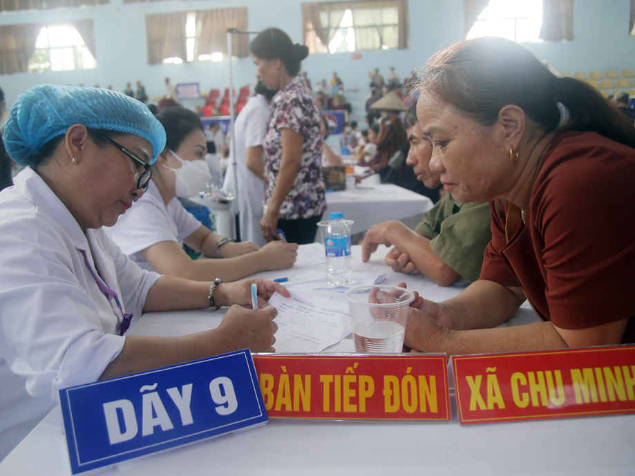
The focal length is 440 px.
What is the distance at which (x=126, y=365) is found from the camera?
0.75 m

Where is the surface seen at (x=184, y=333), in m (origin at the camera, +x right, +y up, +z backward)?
(-0.34, -0.25, -1.13)

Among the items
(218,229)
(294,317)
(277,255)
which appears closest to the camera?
(294,317)

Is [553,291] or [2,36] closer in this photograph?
[553,291]

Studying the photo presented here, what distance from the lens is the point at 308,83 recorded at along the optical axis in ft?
8.77

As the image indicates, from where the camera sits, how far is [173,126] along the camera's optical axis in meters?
1.90

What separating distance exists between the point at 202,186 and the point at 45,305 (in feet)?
4.38

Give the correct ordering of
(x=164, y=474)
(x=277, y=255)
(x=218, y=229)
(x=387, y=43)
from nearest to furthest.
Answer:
(x=164, y=474) → (x=277, y=255) → (x=218, y=229) → (x=387, y=43)

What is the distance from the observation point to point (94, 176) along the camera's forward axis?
0.97 m

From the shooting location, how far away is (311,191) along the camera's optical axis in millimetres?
2660

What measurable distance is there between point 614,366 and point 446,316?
1.32 ft

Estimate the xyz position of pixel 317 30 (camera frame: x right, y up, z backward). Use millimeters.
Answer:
(0, 5653, -11828)

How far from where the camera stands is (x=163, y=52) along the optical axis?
40.2ft

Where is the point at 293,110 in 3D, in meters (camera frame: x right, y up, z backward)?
(-0.14, 0.71, -2.43)

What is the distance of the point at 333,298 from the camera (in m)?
1.34

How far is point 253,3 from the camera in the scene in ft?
38.8

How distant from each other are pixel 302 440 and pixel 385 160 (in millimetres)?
4489

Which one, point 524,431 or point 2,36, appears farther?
point 2,36

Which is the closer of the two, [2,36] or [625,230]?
[625,230]

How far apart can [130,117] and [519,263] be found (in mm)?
969

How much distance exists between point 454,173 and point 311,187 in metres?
1.72

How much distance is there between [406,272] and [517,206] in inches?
23.6

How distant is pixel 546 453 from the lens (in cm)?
61
